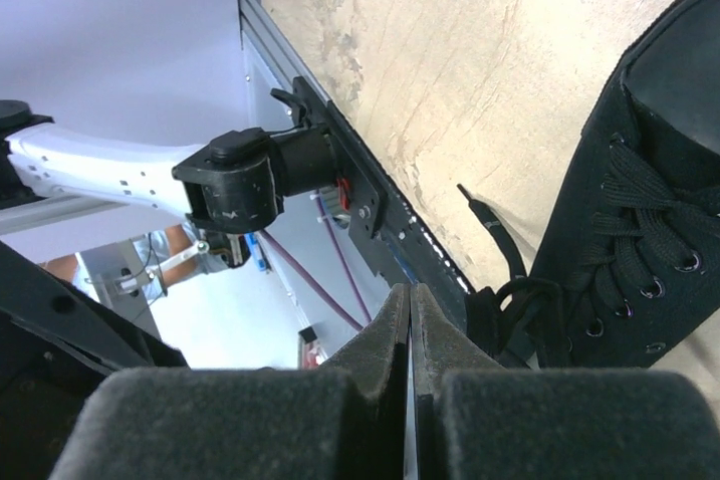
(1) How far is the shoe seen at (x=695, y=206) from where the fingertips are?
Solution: 3.7 in
